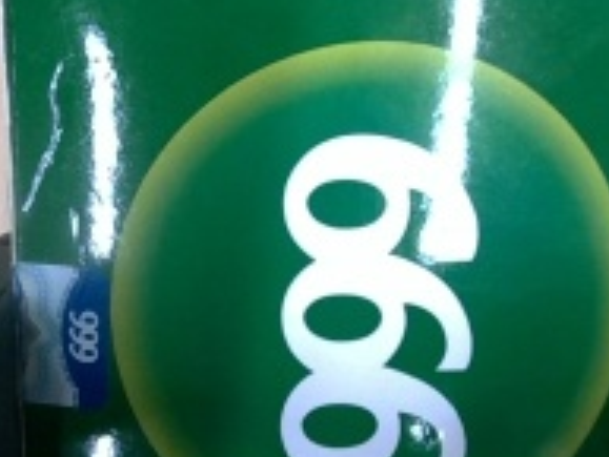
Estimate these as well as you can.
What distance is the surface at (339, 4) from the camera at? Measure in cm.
7

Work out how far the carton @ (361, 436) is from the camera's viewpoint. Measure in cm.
8

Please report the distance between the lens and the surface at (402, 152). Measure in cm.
7

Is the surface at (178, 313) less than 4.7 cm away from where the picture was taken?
No

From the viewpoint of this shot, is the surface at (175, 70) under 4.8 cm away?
No

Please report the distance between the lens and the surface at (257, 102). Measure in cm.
7

